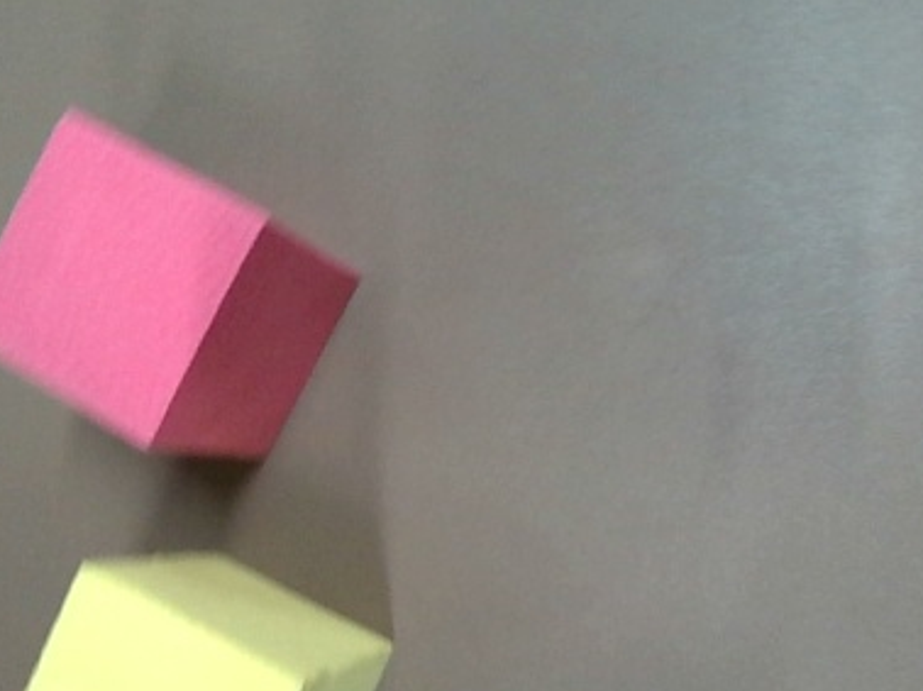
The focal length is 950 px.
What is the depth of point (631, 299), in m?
0.26
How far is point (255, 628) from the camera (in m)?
0.23
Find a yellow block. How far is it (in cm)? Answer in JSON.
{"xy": [196, 645], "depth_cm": 21.1}
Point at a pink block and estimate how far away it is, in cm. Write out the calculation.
Position in the image: (142, 291)
Opposite edges: (94, 418), (216, 187)
Span in pixels = √((216 − 94)² + (418 − 187)²) = 261 px
Physical span ≈ 6.2 cm
Distance from the camera = focal length × physical span / span in pixels = 950 × 6.2 / 261 = 22.6 cm
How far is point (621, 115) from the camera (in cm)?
26.5
